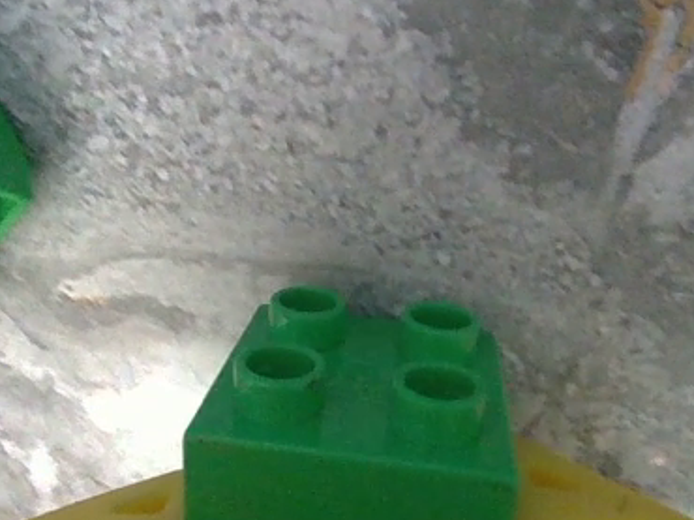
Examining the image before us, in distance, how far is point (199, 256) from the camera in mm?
103

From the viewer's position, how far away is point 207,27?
0.092 metres

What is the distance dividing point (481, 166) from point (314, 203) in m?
0.022

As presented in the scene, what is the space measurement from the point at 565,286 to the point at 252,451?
4.5 centimetres

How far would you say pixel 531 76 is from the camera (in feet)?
0.281

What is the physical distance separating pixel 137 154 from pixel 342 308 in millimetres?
36

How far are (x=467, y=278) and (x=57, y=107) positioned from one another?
0.201 ft

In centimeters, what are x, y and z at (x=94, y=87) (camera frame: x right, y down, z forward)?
(-3.5, -2.4, 9.8)

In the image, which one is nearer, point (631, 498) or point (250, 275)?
point (631, 498)

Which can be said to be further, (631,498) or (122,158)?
(122,158)

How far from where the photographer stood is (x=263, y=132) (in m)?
0.095

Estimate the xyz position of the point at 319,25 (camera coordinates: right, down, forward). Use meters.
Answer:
(-0.003, -0.029, 0.089)

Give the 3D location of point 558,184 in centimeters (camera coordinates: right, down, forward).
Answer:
(2.6, -0.9, 8.9)

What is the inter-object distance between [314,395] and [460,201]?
3.2cm

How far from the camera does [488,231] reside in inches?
3.65

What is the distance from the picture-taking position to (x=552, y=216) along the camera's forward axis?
90 millimetres

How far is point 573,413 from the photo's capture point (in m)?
0.098

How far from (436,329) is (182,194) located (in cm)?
3.9

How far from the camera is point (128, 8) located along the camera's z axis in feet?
0.308

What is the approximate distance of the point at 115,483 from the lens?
11.9 cm
